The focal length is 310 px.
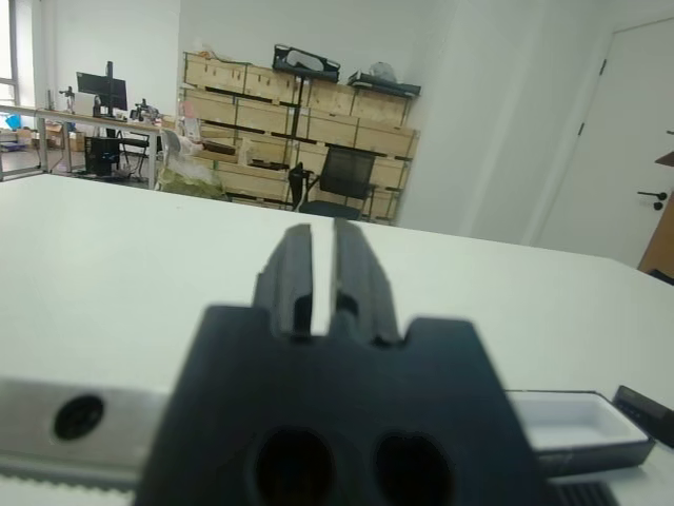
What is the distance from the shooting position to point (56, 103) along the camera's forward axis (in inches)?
131.35

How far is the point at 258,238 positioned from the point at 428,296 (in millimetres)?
257

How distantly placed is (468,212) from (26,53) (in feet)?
15.567

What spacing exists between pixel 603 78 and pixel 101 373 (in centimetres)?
320.3

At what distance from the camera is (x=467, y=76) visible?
2292mm

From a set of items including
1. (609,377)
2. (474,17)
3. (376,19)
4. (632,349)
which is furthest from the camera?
(376,19)

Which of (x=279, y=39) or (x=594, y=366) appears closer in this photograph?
(x=594, y=366)

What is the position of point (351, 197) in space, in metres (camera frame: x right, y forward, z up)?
(0.268, 2.542, 0.465)

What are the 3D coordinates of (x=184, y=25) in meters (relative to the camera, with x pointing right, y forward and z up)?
(-1.141, 2.632, 1.953)

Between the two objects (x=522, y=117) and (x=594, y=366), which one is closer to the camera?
(x=594, y=366)

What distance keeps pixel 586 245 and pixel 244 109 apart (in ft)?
9.013

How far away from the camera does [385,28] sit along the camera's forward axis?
2.680 m

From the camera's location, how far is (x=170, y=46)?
10.486 ft

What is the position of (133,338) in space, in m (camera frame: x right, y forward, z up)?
(-0.134, 0.225, -0.061)

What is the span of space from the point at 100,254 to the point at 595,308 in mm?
654

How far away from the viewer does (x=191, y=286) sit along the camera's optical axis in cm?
31.0

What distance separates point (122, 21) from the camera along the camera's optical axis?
313.5 cm

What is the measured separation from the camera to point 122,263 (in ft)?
1.083

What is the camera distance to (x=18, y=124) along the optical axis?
3564 mm

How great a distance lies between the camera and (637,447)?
7.05 inches

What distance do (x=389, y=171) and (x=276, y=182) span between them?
3.243ft

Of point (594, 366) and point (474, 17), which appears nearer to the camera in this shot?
point (594, 366)

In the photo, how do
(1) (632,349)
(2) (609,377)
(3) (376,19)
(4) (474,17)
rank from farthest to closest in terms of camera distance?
(3) (376,19)
(4) (474,17)
(1) (632,349)
(2) (609,377)
